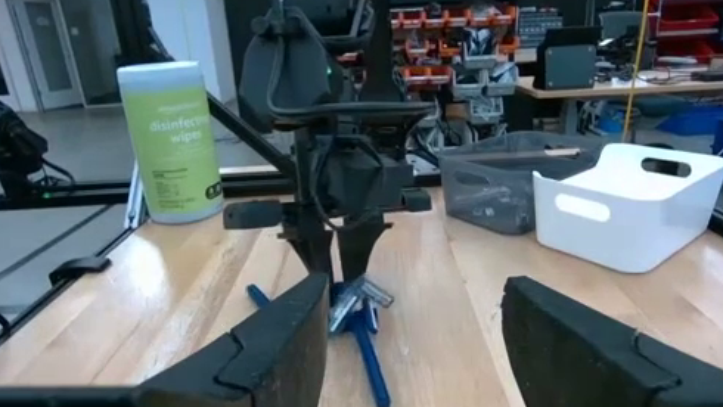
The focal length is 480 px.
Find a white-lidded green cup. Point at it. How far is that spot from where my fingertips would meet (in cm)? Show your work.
Where the fingertips would meet: at (412, 291), depth ≈ 10.9 cm
White-lidded green cup: at (163, 87), depth ≈ 58.9 cm
Forward = object depth - fingertip depth = 58.9 - 10.9 = 48.0 cm
Right of the fingertips ≈ -26.1 cm
Down from the fingertips ≈ -17.0 cm
Distance = √(forward² + right² + down²) = √(48.0² + (-26.1)² + (-17.0)²) = 57.2 cm
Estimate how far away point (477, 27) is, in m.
2.349
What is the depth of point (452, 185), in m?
0.623
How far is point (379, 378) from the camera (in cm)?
34.6
